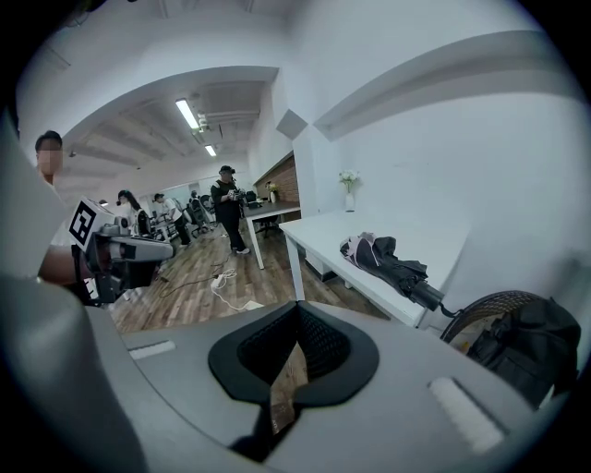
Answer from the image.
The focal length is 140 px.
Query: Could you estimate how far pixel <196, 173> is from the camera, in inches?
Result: 183.9
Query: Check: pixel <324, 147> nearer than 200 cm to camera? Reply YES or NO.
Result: YES
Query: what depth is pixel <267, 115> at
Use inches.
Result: 82.6
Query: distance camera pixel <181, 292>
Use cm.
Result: 144.5
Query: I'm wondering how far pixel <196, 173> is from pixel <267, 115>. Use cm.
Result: 435.8
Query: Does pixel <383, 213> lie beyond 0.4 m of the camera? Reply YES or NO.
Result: YES
